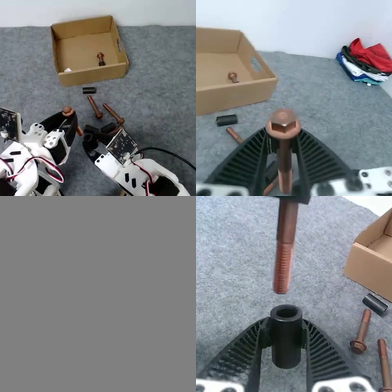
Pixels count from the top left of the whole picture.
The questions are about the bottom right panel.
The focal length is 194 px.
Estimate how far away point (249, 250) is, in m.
0.37
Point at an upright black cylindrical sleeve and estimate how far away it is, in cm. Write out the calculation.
Location: (285, 336)
Edges: (270, 336), (301, 336)
Size in the image = 301 - 270 = 31 px
Real size ~ 1.9 cm
Depth = focal length * real size / size in the image = 194 * 1.9 / 31 = 11.9 cm
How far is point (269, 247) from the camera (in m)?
0.38
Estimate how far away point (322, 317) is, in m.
0.29
